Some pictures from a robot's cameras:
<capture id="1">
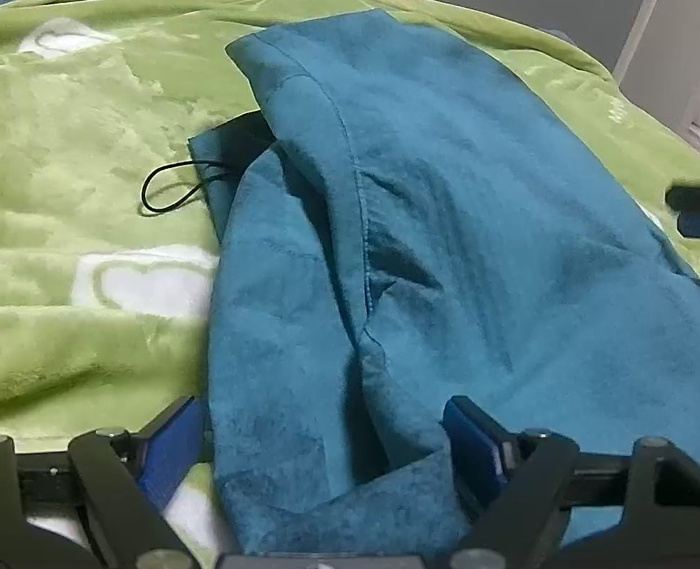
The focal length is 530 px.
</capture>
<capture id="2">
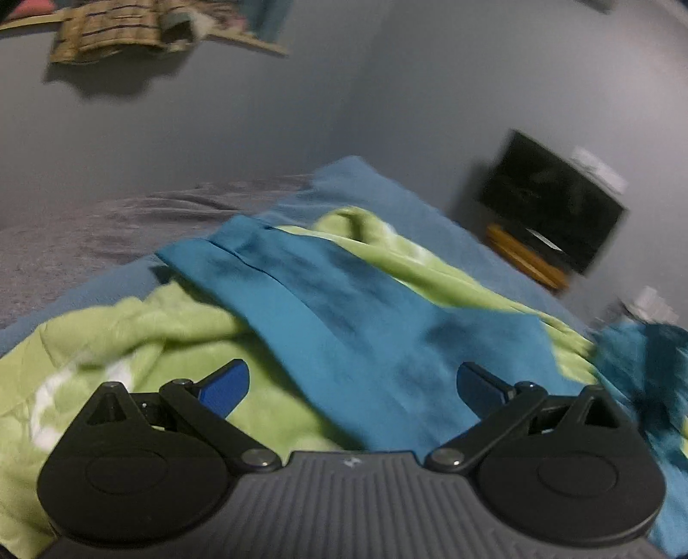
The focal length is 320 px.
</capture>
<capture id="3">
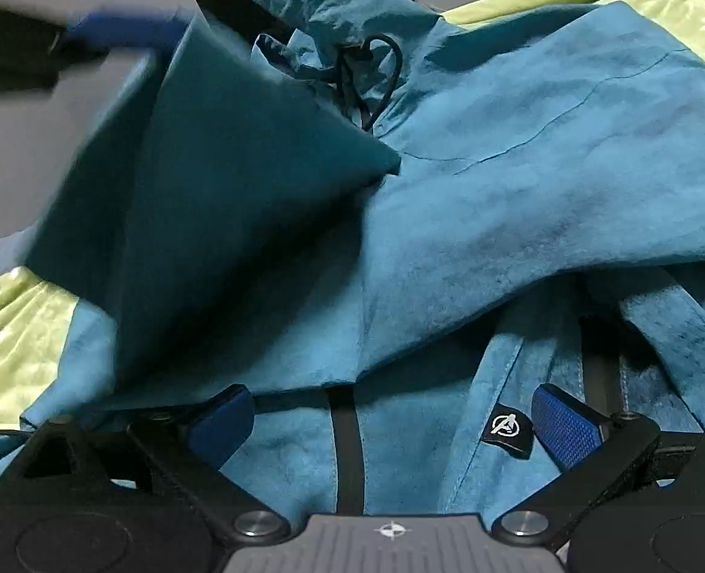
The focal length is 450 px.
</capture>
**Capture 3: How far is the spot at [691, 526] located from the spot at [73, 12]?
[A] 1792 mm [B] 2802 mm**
[B]

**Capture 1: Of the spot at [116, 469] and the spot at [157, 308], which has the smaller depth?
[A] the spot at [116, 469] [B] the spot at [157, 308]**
[A]

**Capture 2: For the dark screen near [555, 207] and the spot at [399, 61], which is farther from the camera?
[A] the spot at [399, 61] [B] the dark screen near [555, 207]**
[A]

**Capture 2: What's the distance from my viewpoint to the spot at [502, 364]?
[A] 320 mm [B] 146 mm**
[A]

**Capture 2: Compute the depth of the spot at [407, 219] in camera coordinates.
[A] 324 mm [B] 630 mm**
[B]

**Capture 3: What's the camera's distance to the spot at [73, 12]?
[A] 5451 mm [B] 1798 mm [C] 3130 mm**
[B]

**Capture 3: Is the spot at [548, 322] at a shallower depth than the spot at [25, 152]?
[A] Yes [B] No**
[A]

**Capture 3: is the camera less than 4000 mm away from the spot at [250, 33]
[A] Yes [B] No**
[A]

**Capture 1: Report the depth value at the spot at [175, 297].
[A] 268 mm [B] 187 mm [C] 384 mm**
[A]

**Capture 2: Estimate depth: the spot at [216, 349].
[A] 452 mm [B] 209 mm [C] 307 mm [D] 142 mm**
[B]

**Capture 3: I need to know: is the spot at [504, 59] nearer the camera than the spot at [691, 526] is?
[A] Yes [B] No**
[B]

